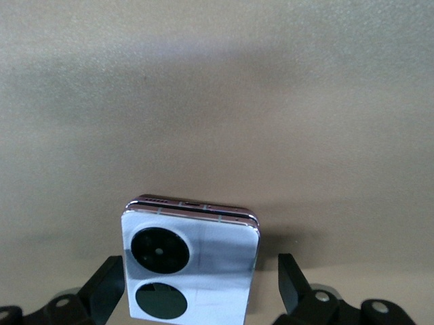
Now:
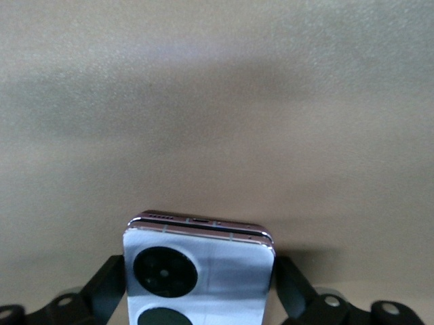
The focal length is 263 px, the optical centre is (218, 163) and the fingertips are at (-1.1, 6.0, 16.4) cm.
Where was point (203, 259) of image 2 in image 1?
[194, 238]
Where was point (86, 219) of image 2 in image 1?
[87, 202]
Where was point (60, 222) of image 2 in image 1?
[63, 205]
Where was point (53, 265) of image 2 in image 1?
[58, 245]
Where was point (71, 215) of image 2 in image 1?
[73, 199]
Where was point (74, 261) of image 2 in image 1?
[77, 241]
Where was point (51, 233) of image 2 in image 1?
[55, 215]
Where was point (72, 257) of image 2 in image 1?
[75, 238]
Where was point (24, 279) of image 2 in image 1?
[31, 258]
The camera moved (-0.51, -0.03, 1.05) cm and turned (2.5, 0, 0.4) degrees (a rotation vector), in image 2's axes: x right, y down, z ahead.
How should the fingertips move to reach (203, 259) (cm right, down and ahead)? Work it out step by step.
In image 1: (194, 238)
Lens distortion: small
Without the rotation = (194, 238) rotated by (-2.5, 0, -0.4) degrees = (194, 251)
Shift in x = 194 - 203 = -9 px, too small to triangulate
Estimated depth ~ 12.5 cm
Right of the camera = (x - centre x) * depth / focal length = (203 - 218) * 12.5 / 263 = -0.7 cm
Down from the camera = (y - centre y) * depth / focal length = (259 - 163) * 12.5 / 263 = 4.6 cm
From the fingertips = (right, down, depth) - fingertips = (-0.7, 4.6, 12.5) - (-1.1, 6.0, 16.4) = (0.4, -1.4, -3.9) cm
If I closed now, would that point be between the fingertips? no
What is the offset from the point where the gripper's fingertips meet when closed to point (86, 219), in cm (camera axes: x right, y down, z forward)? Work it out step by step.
In image 1: (87, 202)
Lens distortion: small
Without the rotation = (87, 202) rotated by (-2.5, 0, -0.4) degrees = (86, 215)
Shift in y = 215 - 219 = -4 px, too small to triangulate
Estimated depth ~ 14.4 cm
Right of the camera = (x - centre x) * depth / focal length = (86 - 218) * 14.4 / 263 = -7.2 cm
Down from the camera = (y - centre y) * depth / focal length = (219 - 163) * 14.4 / 263 = 3.1 cm
From the fingertips = (right, down, depth) - fingertips = (-7.2, 3.1, 14.4) - (-1.1, 6.0, 16.4) = (-6.1, -2.9, -2.0) cm
If I closed now, would that point be between the fingertips? no
